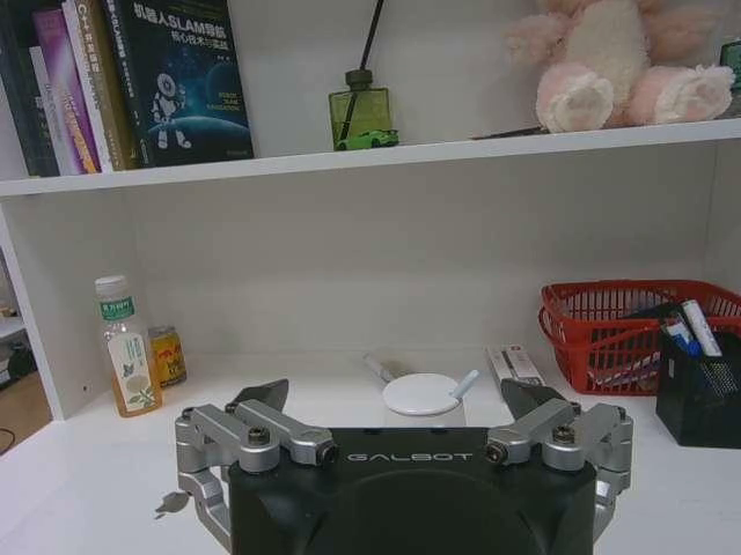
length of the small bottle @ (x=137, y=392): 19.9 cm.
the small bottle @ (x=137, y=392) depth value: 63.6 cm.
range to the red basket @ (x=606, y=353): 57.1 cm.
